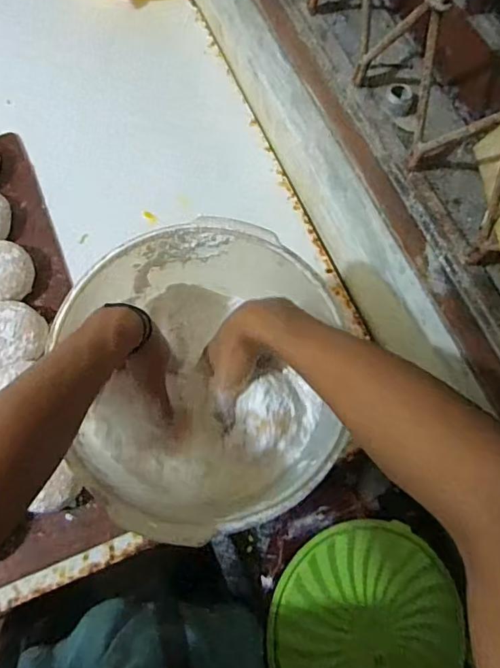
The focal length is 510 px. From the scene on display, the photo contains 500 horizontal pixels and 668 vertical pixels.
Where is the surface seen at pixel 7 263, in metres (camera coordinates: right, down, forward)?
(-0.305, -0.089, 0.619)

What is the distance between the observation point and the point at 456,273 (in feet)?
1.604

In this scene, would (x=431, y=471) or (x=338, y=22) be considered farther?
(x=338, y=22)

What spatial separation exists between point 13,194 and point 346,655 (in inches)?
28.40

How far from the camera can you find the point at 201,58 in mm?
784

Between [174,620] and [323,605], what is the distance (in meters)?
0.194

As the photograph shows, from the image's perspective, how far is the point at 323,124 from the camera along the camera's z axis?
1.938 ft

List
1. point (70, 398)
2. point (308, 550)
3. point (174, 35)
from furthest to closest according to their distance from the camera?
point (174, 35) > point (308, 550) > point (70, 398)

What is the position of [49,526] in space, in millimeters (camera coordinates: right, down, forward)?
(-226, 215, 577)

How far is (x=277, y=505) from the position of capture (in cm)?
39.3

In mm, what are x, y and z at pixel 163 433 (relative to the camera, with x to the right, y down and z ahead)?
(-81, 91, 475)

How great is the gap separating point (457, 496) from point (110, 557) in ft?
1.426

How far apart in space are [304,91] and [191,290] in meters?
0.272

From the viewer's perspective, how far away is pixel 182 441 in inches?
19.45

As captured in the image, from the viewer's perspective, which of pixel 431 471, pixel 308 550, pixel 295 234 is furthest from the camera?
pixel 295 234

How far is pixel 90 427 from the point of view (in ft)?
1.524

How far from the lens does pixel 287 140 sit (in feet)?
2.287

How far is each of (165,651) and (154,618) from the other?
6.5 cm

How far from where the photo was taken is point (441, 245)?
493 millimetres

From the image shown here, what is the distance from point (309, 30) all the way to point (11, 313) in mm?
470

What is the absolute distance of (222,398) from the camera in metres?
0.452

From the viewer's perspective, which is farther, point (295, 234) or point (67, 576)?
point (295, 234)

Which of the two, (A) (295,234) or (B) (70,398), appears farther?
(A) (295,234)
